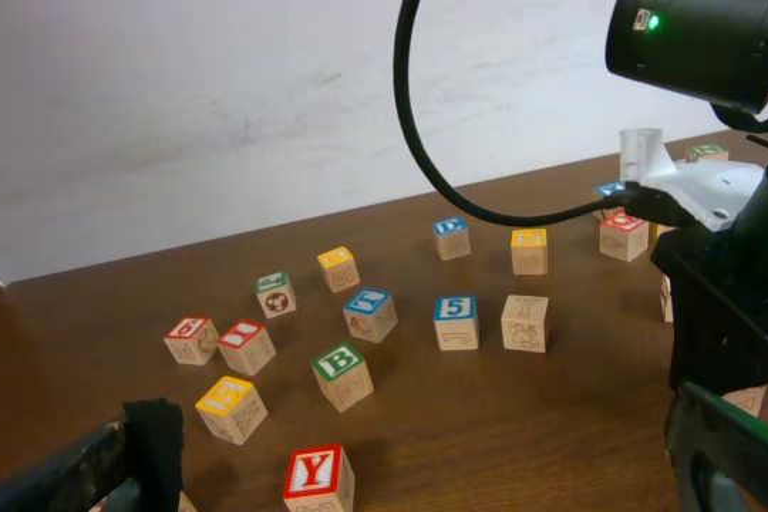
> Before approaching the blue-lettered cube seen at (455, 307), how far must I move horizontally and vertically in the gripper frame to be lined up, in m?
The alignment correction needed for the blue-lettered cube seen at (455, 307) in the tool frame is 0.035 m to the right and 0.117 m down.
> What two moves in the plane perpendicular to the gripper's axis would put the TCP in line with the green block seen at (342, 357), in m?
To line the gripper up with the green block seen at (342, 357) in its own frame, it should move 0.048 m to the left and 0.135 m down.
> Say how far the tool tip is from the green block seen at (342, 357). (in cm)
The fingertips are 23.8 cm from the green block seen at (342, 357).
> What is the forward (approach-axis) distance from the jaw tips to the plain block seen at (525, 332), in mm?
About 201 mm, forward only.
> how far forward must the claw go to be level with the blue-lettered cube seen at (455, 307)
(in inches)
About 8.9 in.
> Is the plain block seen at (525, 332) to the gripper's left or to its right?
Hmm, right.
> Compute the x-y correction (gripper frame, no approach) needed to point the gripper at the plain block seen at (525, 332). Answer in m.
In the gripper's frame, pointing the fingers straight at the plain block seen at (525, 332) calls for a shift of 0.082 m to the right and 0.121 m down.
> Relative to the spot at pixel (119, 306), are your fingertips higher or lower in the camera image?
The fingertips are lower in the camera image.
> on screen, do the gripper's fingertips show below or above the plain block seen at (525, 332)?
In the image, the gripper's fingertips are below the plain block seen at (525, 332).
